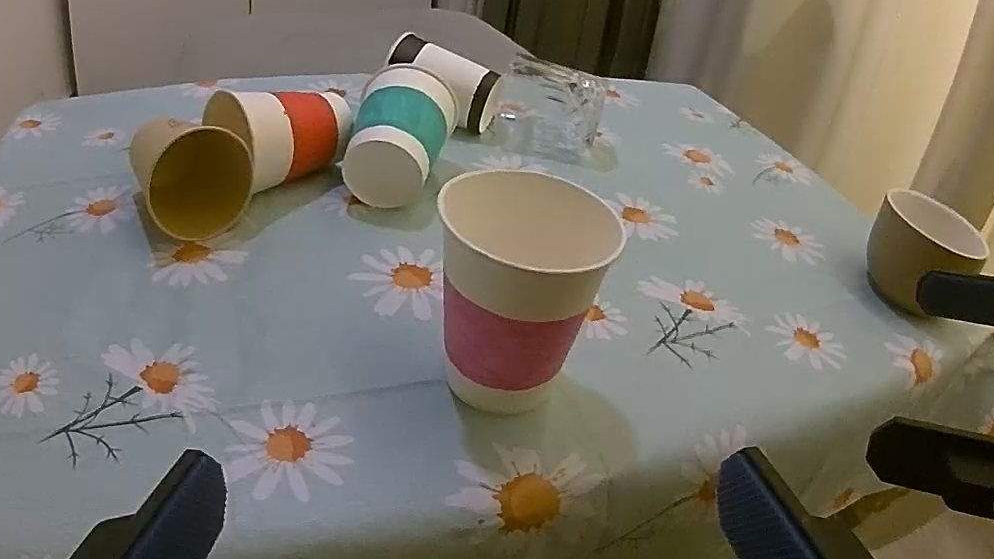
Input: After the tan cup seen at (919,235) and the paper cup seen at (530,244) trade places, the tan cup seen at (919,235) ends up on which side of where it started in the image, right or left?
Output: left
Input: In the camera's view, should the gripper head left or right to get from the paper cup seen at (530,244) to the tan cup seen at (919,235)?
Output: right
